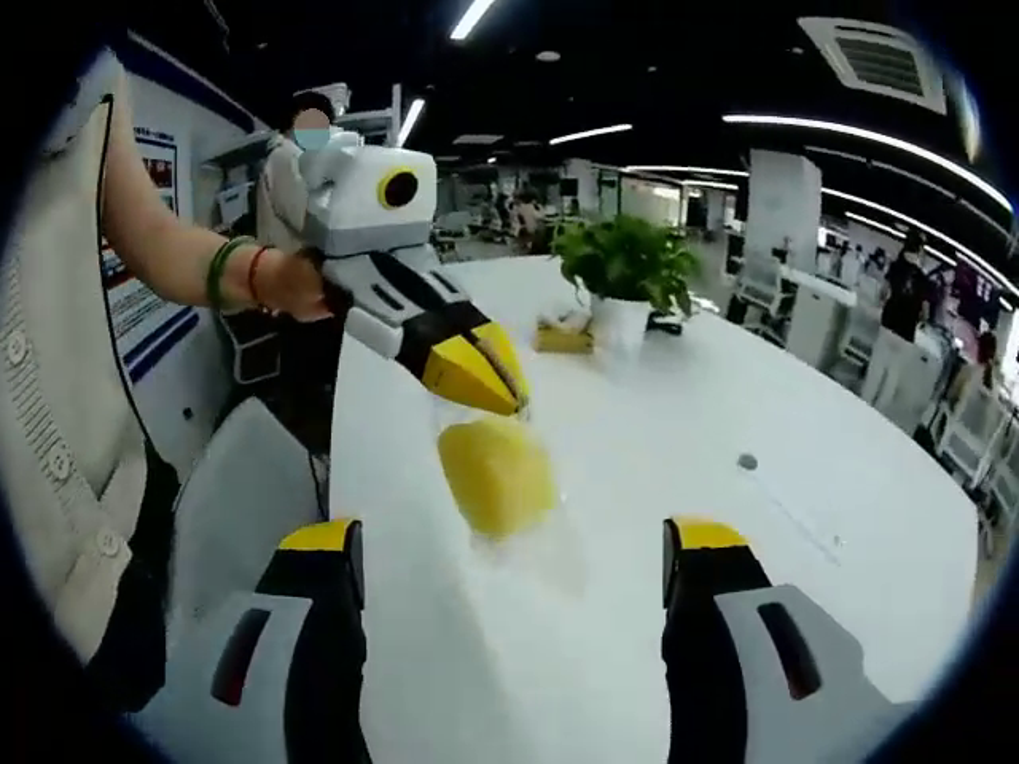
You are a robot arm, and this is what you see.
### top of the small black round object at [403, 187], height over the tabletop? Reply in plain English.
Measured up from the tabletop, the highest point of the small black round object at [403, 187] is at 36.0 cm.

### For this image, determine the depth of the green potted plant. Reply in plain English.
The camera's distance to the green potted plant comes out to 65.5 cm.

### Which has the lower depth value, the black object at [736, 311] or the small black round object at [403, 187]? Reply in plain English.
Between the black object at [736, 311] and the small black round object at [403, 187], the one that comes first in depth is the small black round object.

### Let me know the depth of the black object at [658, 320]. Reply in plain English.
The distance from the camera to the black object at [658, 320] is 89.4 cm.

